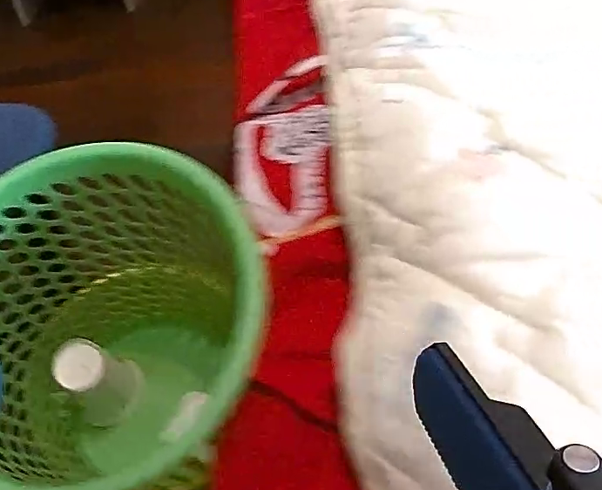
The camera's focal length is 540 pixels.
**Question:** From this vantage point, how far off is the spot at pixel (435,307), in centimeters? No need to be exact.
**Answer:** 22 centimeters

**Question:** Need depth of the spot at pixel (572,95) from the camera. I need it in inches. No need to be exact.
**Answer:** 11 inches

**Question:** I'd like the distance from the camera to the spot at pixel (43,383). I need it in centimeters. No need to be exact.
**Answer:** 47 centimeters

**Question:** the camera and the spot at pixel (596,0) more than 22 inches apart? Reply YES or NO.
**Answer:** NO

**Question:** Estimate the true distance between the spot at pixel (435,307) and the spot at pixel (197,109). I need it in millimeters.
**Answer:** 1009 millimeters

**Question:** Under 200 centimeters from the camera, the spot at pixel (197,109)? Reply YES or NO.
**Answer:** YES

